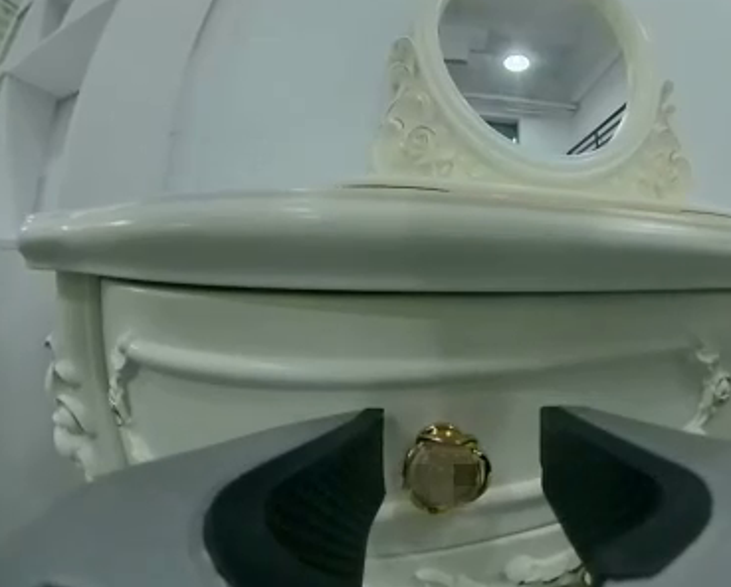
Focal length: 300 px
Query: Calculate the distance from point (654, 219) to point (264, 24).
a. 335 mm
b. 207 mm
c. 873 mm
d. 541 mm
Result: c
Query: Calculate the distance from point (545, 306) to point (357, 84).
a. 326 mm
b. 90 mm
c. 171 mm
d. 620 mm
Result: d
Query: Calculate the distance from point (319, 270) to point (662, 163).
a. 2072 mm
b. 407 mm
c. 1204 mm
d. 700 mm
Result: d
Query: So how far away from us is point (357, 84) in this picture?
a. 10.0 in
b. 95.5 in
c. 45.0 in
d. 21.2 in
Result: d
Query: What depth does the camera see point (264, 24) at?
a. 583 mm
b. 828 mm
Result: a
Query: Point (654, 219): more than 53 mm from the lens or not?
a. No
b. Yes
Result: b
